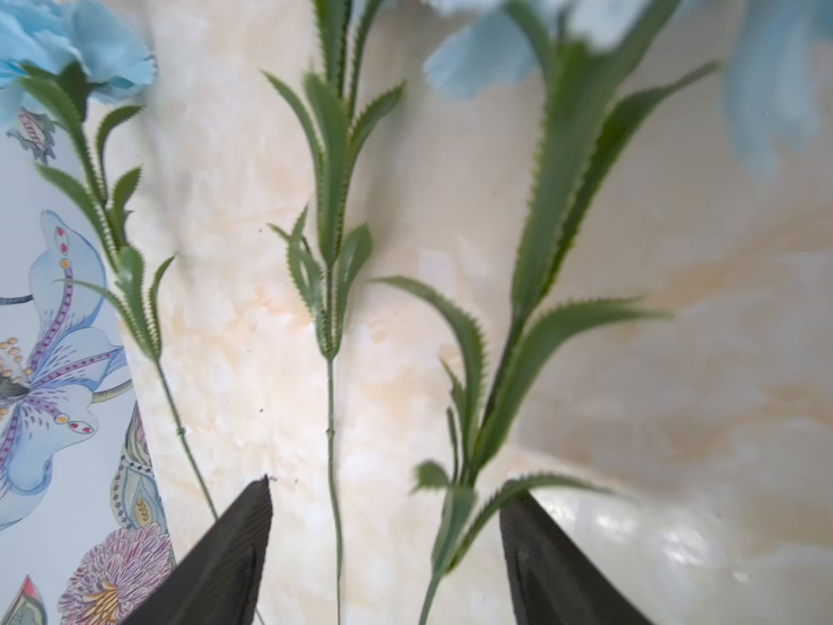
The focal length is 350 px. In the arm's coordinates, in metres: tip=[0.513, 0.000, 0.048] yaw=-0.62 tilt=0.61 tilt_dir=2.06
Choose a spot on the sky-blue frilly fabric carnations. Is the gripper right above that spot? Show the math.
Sky-blue frilly fabric carnations: pixel (42, 48)
Going straight down, the gripper lands at: (436, 441)
Gap right in the picture: about -0.140 m
Gap up in the picture: about 0.129 m
Picture right, in the arm's axes = (cos(yaw), sin(yaw)) = (cos(-0.62), sin(-0.62)) = (0.814, -0.581)
Picture up, in the arm's axes = (-sin(yaw), cos(yaw)) = (0.581, 0.814)
Move = gap right * picture right + gap up * picture up = -0.140 * (0.814, -0.581) + 0.129 * (0.581, 0.814) = (-0.039, 0.186) m
Goal = tip + move = (0.513, 0.000) + (-0.039, 0.186) = (0.474, 0.186) m
Length of the move = sqrt((-0.039)^2 + 0.186^2) = 0.190 m
Lined up (within 0.02 m)? 0.190 >= 0.02, so no
